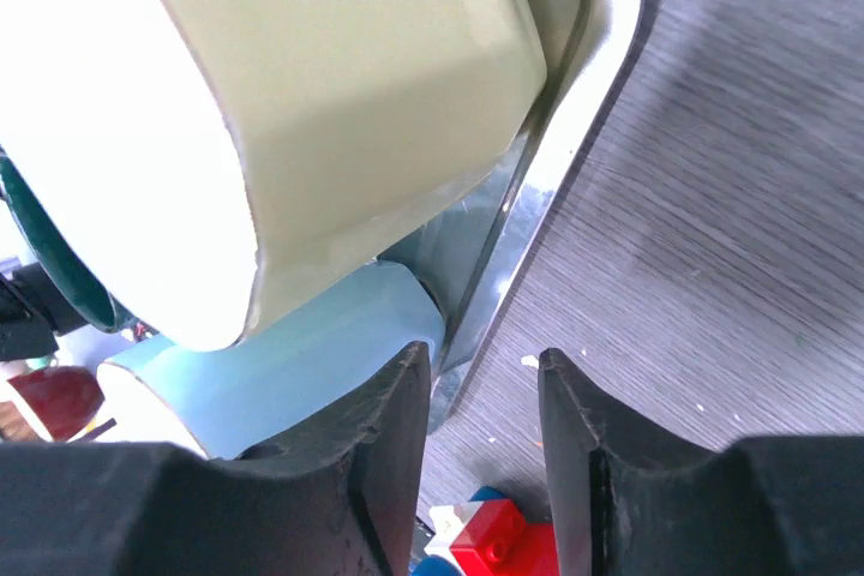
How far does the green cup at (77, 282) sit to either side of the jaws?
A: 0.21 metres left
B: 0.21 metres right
A

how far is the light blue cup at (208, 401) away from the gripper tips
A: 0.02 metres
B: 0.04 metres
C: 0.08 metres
C

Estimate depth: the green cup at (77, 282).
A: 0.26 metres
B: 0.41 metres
A

